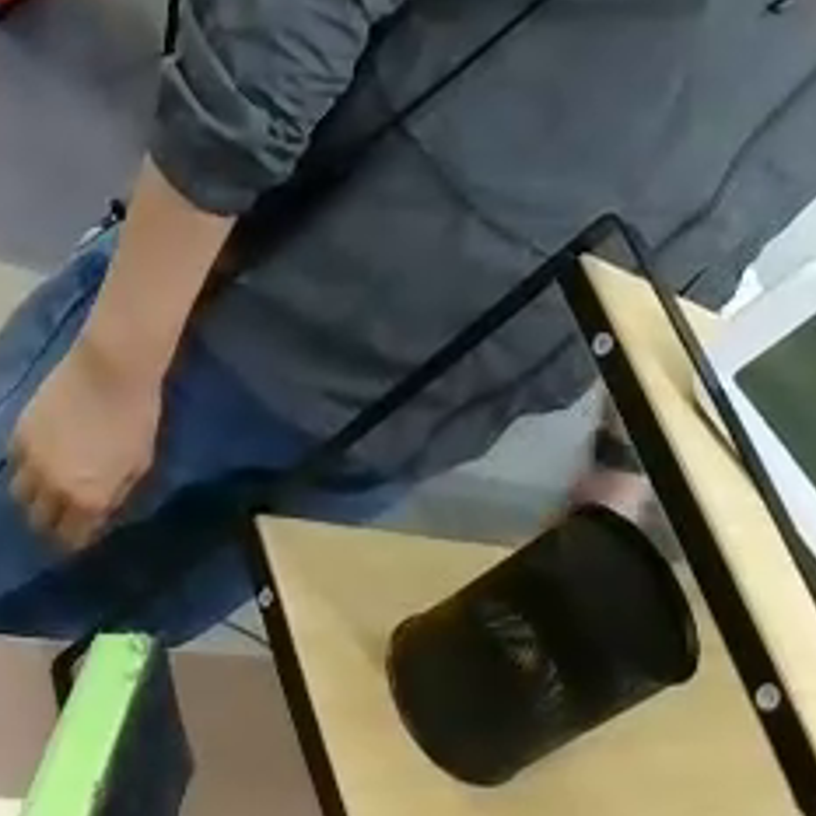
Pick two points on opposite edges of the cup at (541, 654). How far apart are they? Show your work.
Actual size ≈ 7.6 cm
Edge pixels: (494, 569), (586, 734)
Size in pixels = √((586 - 494)² + (734 - 569)²) = 189 px
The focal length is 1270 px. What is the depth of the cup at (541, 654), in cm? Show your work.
Distance = focal length · actual size / size in pixels = 1270 · 7.6 / 189 = 51.1 cm
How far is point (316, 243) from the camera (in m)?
0.736
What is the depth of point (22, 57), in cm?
240.2
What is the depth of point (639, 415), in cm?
39.0
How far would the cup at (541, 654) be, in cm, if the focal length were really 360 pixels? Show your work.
Distance = focal length · actual size / size in pixels = 360 · 7.6 / 189 = 14.5 cm
